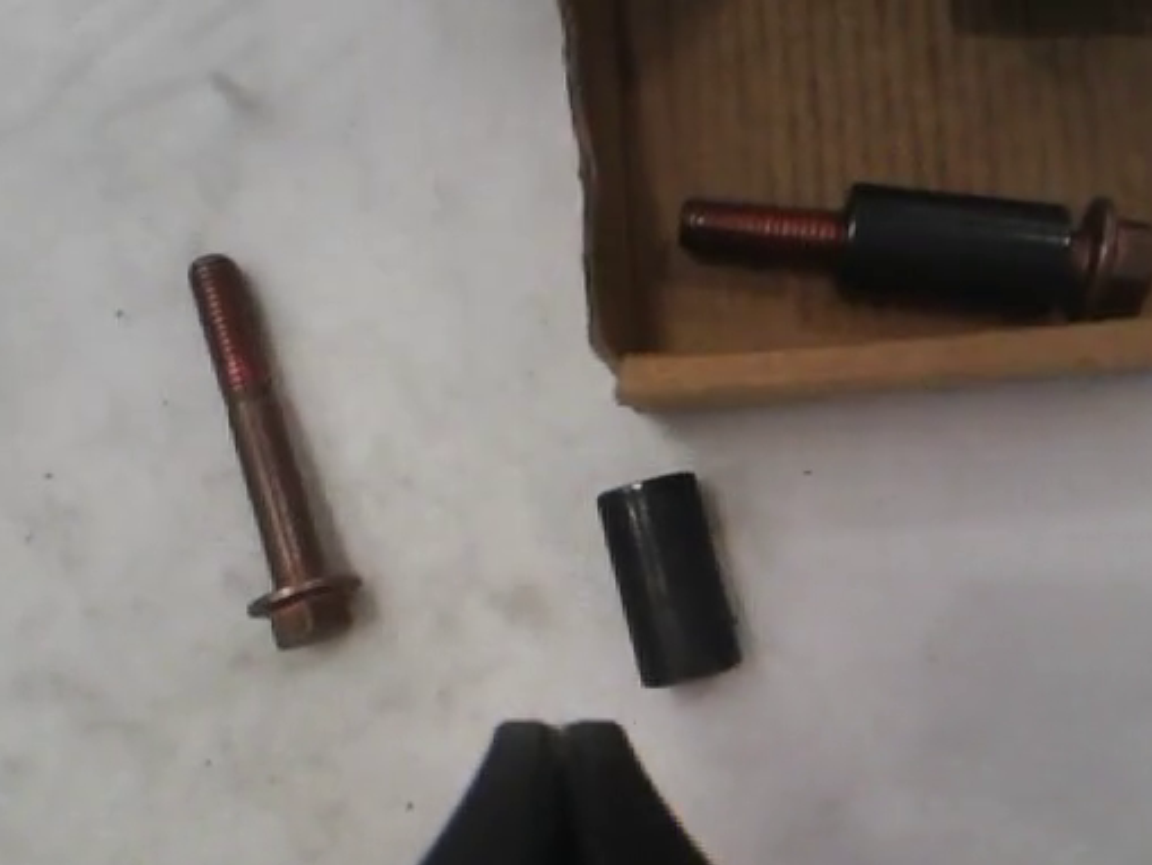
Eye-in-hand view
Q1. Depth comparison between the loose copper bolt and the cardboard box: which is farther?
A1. the loose copper bolt

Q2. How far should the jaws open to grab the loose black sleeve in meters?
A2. 0.017 metres

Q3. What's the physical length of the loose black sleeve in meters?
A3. 0.034 metres

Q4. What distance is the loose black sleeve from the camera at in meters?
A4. 0.183 metres

